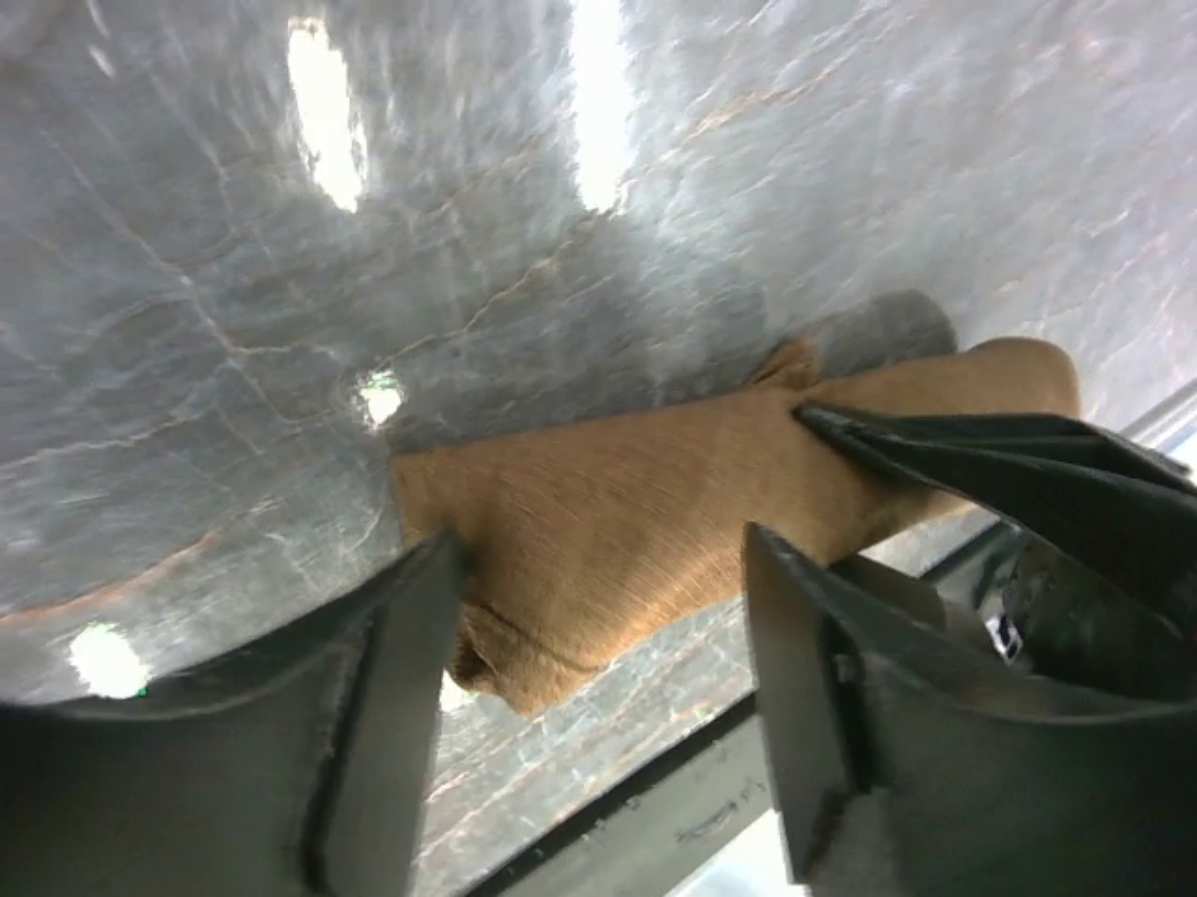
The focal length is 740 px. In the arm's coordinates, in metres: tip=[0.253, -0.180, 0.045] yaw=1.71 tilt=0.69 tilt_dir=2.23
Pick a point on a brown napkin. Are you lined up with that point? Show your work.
Brown napkin: pixel (601, 527)
Going straight down, the gripper lands at: (573, 519)
Error right in the image ≈ 0.006 m
Error up in the image ≈ -0.004 m
Image right, in the arm's axes = (cos(yaw), sin(yaw)) = (cos(1.71), sin(1.71)) = (-0.139, 0.990)
Image up, in the arm's axes = (-sin(yaw), cos(yaw)) = (-0.990, -0.139)
Move = error right * image right + error up * image up = 0.006 * (-0.139, 0.990) + (-0.004) * (-0.990, -0.139) = (0.003, 0.006) m
Target = tip + move = (0.253, -0.180) + (0.003, 0.006) = (0.256, -0.174) m
Distance to move = sqrt(0.003^2 + 0.006^2) = 0.007 m
Lined up (within 0.02 m)? 0.007 < 0.02, so yes
